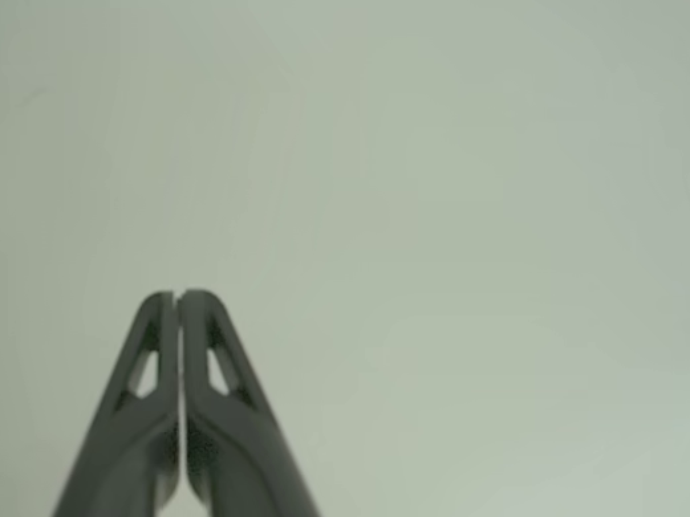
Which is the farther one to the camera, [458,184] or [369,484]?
[369,484]

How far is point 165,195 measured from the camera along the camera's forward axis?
65.0 cm

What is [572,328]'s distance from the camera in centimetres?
82.9

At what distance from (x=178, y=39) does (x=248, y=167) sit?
145mm

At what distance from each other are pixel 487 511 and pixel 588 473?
139 millimetres

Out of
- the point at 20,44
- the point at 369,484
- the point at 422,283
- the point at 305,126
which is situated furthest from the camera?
the point at 369,484

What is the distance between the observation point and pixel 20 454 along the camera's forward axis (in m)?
0.786

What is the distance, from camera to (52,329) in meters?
0.703

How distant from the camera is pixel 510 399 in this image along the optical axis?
875 mm

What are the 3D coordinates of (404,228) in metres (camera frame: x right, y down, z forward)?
(0.059, -0.031, 0.725)

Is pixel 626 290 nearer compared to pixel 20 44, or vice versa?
pixel 20 44

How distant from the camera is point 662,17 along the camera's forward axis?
0.664 meters

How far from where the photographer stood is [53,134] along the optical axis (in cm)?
59.2

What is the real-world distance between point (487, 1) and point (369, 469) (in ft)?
1.936

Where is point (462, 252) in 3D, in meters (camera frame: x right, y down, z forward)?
(0.121, -0.006, 0.753)

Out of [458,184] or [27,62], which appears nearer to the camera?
[27,62]

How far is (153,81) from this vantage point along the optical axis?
590mm

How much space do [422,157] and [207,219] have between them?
0.224 meters

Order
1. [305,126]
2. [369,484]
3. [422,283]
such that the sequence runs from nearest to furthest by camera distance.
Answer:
[305,126], [422,283], [369,484]

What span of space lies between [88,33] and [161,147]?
129 mm

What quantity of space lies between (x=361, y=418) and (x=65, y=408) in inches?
14.79

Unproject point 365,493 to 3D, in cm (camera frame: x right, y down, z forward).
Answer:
(2.7, 32.5, 92.6)

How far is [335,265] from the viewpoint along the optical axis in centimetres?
73.2
